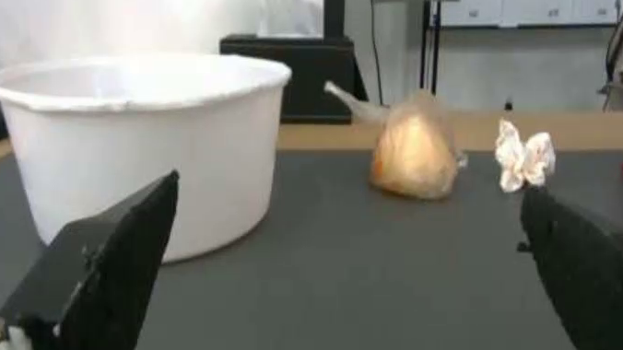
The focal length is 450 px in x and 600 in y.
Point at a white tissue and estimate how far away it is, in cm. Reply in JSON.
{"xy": [527, 163], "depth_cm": 44.4}
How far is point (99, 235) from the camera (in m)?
0.095
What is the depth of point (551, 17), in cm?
288.4
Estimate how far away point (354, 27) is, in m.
2.891
